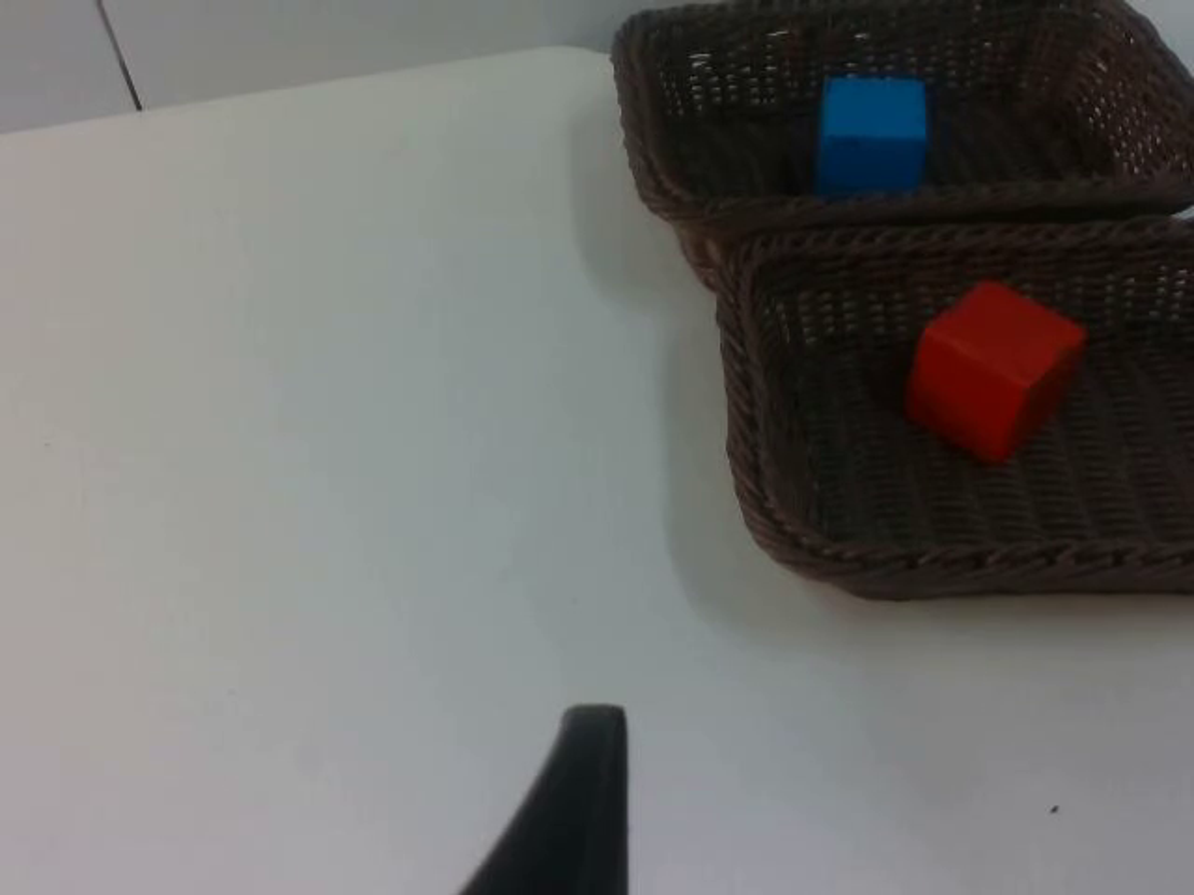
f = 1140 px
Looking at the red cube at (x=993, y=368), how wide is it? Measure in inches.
3in, roughly.
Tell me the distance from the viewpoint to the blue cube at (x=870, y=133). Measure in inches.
Looks like 22in.
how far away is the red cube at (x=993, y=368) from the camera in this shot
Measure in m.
That's 0.46m.
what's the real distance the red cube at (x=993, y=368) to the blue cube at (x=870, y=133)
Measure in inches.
Just about 6in.
